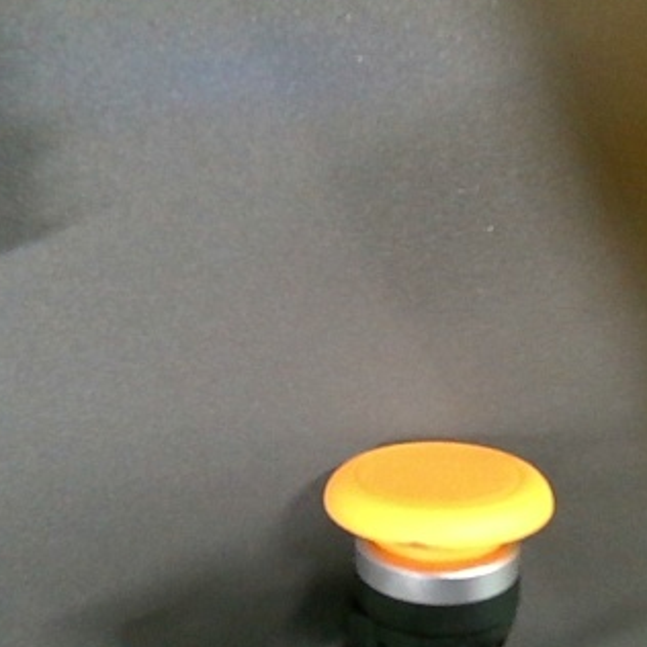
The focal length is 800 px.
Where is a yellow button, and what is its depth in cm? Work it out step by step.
Pixel: (430, 500)
Endpoints: (324, 501), (553, 501)
Apparent size = 553 - 324 = 229 px
Real size ≈ 3.9 cm
Distance = focal length * real size / apparent size = 800 * 3.9 / 229 = 13.6 cm
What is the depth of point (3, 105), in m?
0.13
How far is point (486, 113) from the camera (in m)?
0.14
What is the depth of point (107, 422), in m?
0.15
